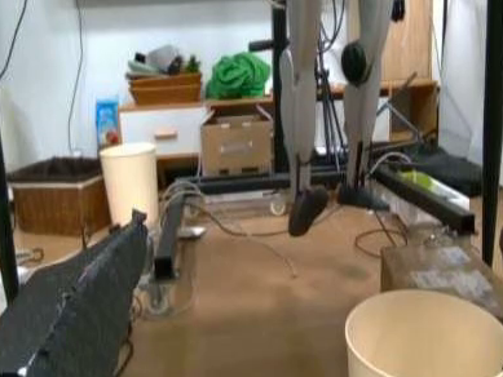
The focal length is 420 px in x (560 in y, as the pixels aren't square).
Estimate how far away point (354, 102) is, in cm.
127.9
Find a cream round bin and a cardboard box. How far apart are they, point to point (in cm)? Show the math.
Cream round bin: at (431, 356), depth ≈ 67.9 cm
Cardboard box: at (235, 141), depth ≈ 209.5 cm
Offset in the image plane ≈ 67.1 cm
Depth offset = 209.5 − 67.9 = 141.6 cm
Total distance = √(offset in the image plane² + depth offset²) = √(67.1² + 141.6²) = 156.7 cm
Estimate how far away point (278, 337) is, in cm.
111.7
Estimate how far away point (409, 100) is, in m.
2.46
